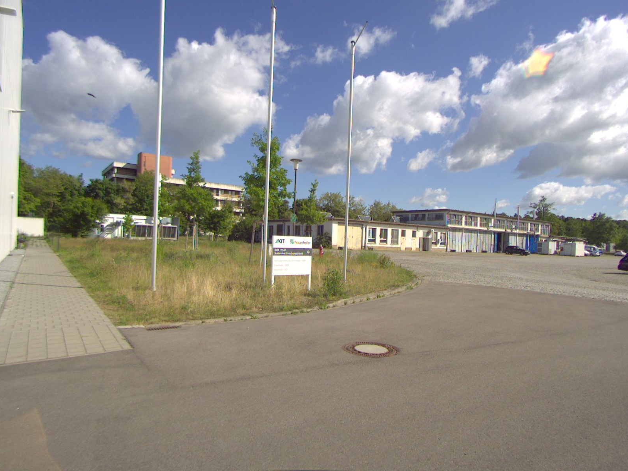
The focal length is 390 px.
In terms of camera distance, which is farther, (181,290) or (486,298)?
(486,298)

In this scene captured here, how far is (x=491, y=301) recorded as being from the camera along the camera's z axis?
32.3 ft

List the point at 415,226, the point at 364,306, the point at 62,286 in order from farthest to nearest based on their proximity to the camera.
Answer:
1. the point at 415,226
2. the point at 62,286
3. the point at 364,306

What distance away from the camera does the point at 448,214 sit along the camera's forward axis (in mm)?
70243

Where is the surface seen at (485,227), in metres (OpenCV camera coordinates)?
(34.40, -1.57, 77.92)

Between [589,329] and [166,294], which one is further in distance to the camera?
[166,294]

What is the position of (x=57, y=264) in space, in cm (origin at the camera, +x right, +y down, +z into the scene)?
(-997, 107, 1488)

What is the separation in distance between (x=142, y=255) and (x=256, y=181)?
17.8 feet

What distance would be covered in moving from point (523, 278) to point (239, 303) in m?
14.0

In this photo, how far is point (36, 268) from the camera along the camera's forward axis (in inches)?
513

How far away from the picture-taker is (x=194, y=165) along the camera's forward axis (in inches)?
936

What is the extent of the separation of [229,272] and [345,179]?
500 centimetres

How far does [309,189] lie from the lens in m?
28.8

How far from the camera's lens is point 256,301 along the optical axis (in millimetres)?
8444

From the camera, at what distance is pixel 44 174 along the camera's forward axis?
74040mm

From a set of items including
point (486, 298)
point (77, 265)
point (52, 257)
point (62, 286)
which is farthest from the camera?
point (52, 257)

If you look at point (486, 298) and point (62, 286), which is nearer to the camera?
point (62, 286)

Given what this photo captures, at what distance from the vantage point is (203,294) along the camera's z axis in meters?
8.54

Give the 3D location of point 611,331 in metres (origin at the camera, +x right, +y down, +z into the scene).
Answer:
(5.18, 1.60, 6.79)

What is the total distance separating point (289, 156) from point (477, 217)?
6464cm

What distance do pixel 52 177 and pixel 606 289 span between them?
85888 millimetres

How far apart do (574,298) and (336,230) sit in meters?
43.8

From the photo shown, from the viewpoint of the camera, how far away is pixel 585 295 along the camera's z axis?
1182 centimetres
